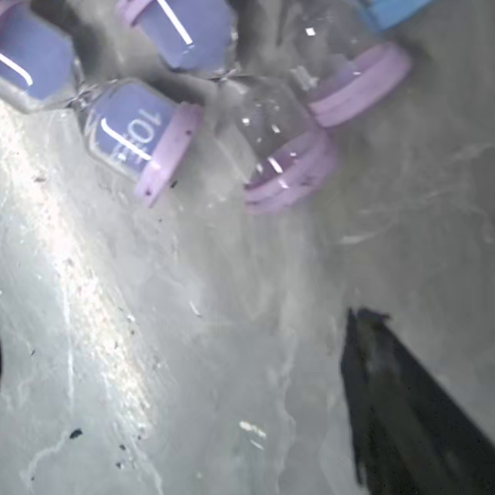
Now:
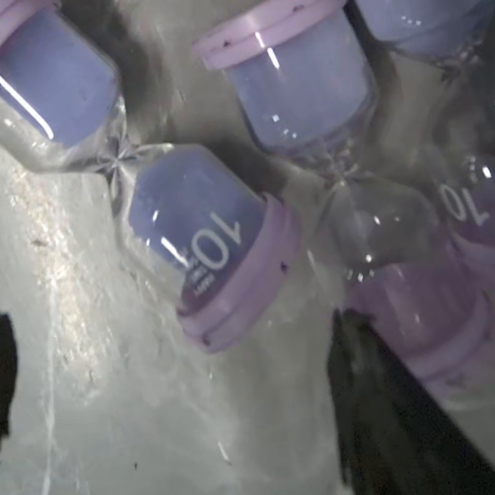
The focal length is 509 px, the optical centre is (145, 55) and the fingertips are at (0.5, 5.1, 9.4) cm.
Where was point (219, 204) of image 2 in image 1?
[145, 105]
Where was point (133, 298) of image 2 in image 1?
[112, 207]
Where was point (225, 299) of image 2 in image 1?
[154, 159]
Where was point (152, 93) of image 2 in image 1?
[102, 58]
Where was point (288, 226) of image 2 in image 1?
[192, 110]
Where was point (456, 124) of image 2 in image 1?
[294, 29]
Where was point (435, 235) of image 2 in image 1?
[295, 106]
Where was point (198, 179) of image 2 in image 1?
[132, 94]
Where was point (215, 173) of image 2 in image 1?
[143, 90]
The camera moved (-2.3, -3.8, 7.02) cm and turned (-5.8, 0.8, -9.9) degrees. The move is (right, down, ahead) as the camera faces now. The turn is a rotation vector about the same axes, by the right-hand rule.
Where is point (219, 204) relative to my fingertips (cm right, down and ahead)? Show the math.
In image 1: (145, 105)
Lens distortion: small
With the camera's turn undone = (145, 105) rotated by (5.8, -0.8, 9.9) degrees = (134, 52)
Disparity in y = 52 − 204 = -152 px
Pixels from centre = 52 − 55 = -3 px
Depth = (focal length × move down − pixels from centre × move ahead) ÷ disparity = (509 × (-3.8) − (-3) × 7.02) ÷ (-152) = (-1934.2 − (-21.06)) ÷ (-152) = -1913.14 ÷ (-152) = 12.6 cm
Right of the camera ≈ 1.9 cm
Down from the camera ≈ 3.5 cm
Offset = (right, down, depth) − fingertips = (1.9, 3.5, 12.6) − (0.5, 5.1, 9.4) = (1.4, -1.6, 3.2) cm
Would the fingertips close on that exact spot? no
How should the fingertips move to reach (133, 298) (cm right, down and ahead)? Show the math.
In image 1: (112, 207)
Lens distortion: small
With the camera's turn undone = (112, 207) rotated by (5.8, -0.8, 9.9) degrees = (85, 144)
Disparity in y = 144 − 298 = -154 px
Pixels from centre = 144 − 55 = 89 px
Depth = (focal length × move down − pixels from centre × move ahead) ÷ disparity = (509 × (-3.8) − 89 × 7.02) ÷ (-154) = (-1934.2 − 624.78) ÷ (-154) = -2558.98 ÷ (-154) = 16.6 cm
Right of the camera ≈ -0.4 cm
Down from the camera ≈ 7.4 cm
Offset = (right, down, depth) − fingertips = (-0.4, 7.4, 16.6) − (0.5, 5.1, 9.4) = (-0.9, 2.3, 7.2) cm
Would the fingertips close on that exact spot? no
